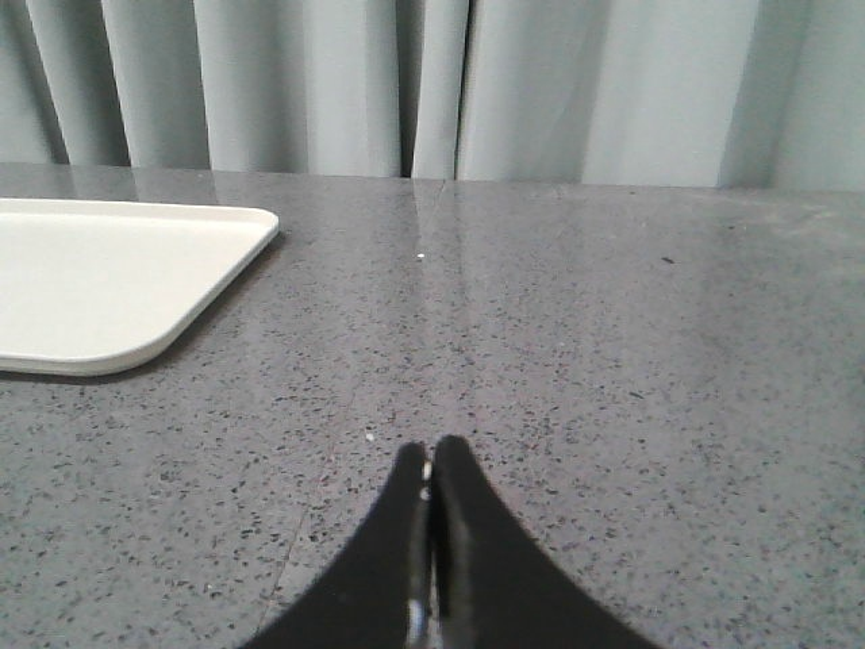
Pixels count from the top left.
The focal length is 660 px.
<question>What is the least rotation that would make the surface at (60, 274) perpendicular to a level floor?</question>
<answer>90°</answer>
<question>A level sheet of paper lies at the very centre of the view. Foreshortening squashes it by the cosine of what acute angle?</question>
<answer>63°</answer>
